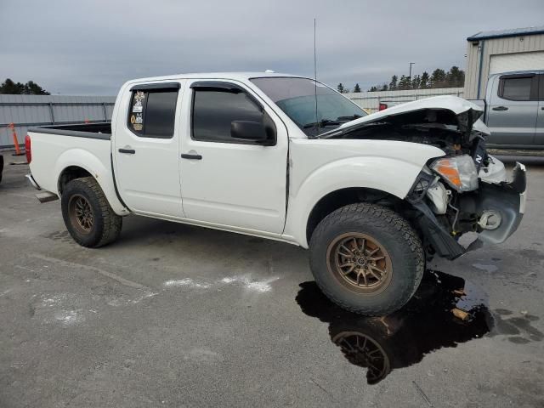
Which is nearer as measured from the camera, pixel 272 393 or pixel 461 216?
pixel 272 393

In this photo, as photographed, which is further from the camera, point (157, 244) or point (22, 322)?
point (157, 244)

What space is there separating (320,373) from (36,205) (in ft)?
21.9

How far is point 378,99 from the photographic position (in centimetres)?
1969

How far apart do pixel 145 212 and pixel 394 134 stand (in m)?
2.65

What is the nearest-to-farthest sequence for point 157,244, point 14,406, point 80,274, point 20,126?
point 14,406 < point 80,274 < point 157,244 < point 20,126

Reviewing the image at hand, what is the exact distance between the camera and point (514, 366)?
2.66 metres

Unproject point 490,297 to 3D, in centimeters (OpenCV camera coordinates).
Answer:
(179, 77, 357)

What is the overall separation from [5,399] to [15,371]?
0.28m

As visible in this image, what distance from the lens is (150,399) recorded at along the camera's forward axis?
2486mm

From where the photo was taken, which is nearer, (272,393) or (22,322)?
(272,393)

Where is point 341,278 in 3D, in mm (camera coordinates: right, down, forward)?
(539, 578, 3385)

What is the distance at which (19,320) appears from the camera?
343cm

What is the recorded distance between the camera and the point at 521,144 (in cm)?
949

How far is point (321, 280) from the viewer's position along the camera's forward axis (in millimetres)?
3430

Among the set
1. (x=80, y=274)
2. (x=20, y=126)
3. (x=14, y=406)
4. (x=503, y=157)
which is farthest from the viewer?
(x=20, y=126)

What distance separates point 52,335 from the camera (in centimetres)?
321

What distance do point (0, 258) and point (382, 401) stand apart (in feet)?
14.6

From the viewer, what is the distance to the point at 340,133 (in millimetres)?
3467

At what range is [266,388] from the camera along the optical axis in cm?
255

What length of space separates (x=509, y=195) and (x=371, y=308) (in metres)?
1.37

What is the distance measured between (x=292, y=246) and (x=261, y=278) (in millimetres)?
945

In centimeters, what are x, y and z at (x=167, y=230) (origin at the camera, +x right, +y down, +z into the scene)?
(-138, 35, 572)
